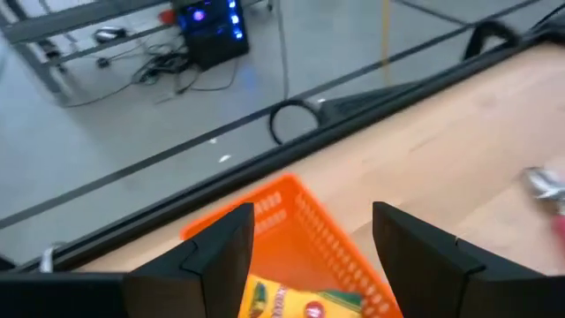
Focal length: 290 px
Operator: Order the yellow packet at (299, 301) and pixel (520, 142) by distance to the camera: which is closest?
Robot: the yellow packet at (299, 301)
Operator: is pixel (414, 117) further away than 2 ft from cam
Robot: no
Operator: please estimate depth for pixel (41, 136)
Use feet. No need to be exact.
Robot: 6 ft
Operator: Could you estimate how far pixel (35, 230) is from the camera? Use feet. No need to be exact.
Robot: 5 ft
